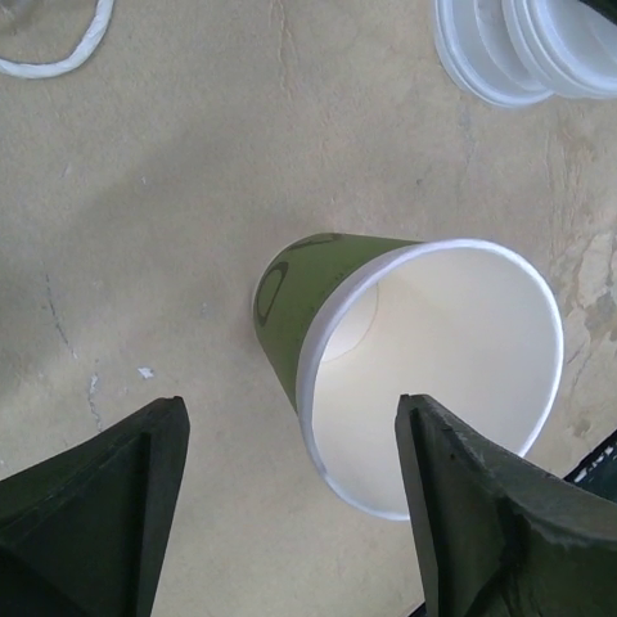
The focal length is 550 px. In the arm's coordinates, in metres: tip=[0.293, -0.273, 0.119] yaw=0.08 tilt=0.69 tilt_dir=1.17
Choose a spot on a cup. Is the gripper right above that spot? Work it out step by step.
Cup: at (392, 318)
Where the gripper would land: (218, 316)
Offset right in the image ≈ 0.080 m
Offset up in the image ≈ -0.003 m
Image right, in the arm's axes = (cos(yaw), sin(yaw)) = (cos(0.08), sin(0.08)) = (0.997, 0.080)
Image up, in the arm's axes = (-sin(yaw), cos(yaw)) = (-0.080, 0.997)
Move = offset right * image right + offset up * image up = 0.080 * (0.997, 0.080) + (-0.003) * (-0.080, 0.997) = (0.080, 0.003) m
Target = tip + move = (0.293, -0.273) + (0.080, 0.003) = (0.373, -0.270) m
Distance to move = sqrt(0.080^2 + 0.003^2) = 0.080 m
Lined up (within 0.02 m)? 0.080 >= 0.02, so no
